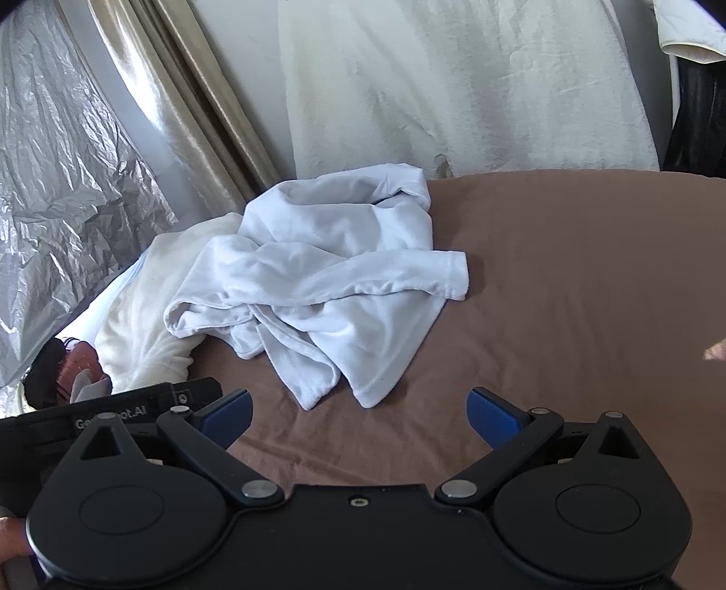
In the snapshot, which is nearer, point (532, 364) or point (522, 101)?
point (532, 364)

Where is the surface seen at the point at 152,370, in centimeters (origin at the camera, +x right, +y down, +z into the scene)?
(-22.9, 6.0, 32.6)

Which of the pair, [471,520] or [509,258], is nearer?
[471,520]

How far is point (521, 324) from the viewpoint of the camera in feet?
0.902

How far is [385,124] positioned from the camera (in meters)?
0.671

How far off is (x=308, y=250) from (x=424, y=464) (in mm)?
255

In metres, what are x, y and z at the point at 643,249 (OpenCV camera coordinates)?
(0.301, -0.070, 0.261)

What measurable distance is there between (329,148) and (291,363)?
25.34 inches

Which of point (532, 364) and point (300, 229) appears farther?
point (300, 229)

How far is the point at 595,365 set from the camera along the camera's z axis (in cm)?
22.4

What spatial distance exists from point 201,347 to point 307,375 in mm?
182

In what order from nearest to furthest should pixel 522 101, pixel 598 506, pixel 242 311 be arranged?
pixel 598 506
pixel 242 311
pixel 522 101

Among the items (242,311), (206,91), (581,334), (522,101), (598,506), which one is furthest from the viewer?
(206,91)

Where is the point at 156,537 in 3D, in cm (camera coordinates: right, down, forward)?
(-3.2, 3.5, 3.8)

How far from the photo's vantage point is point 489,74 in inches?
20.23

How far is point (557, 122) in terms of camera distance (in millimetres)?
527

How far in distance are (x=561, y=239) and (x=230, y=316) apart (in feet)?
1.218

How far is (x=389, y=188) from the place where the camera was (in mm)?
425

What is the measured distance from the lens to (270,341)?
341 millimetres

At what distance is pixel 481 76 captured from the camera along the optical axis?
51.7 cm

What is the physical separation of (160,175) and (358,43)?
738 millimetres

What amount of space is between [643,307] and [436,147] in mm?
574

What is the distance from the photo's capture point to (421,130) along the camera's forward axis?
0.657 meters
